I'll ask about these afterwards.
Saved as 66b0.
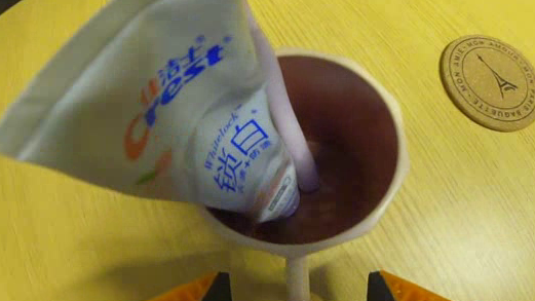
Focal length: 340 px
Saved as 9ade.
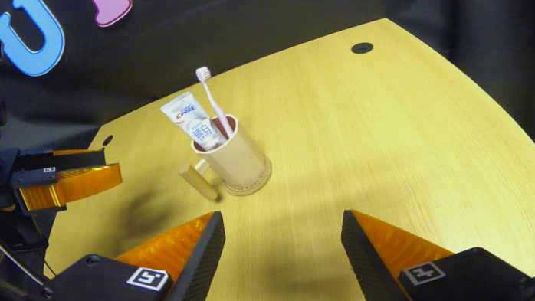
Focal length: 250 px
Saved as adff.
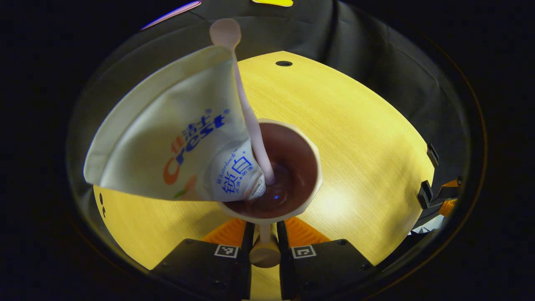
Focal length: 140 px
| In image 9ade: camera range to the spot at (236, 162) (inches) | 13 |
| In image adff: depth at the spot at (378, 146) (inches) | 8 |
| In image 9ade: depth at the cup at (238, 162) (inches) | 13 |
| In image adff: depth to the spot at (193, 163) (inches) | 2 |
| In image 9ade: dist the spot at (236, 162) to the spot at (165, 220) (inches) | 8 |
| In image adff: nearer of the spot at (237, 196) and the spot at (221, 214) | spot at (237, 196) |
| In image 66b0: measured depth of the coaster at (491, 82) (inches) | 8 |
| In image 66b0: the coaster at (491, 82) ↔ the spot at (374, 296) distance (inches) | 8 |
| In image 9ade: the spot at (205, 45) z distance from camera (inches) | 23 |
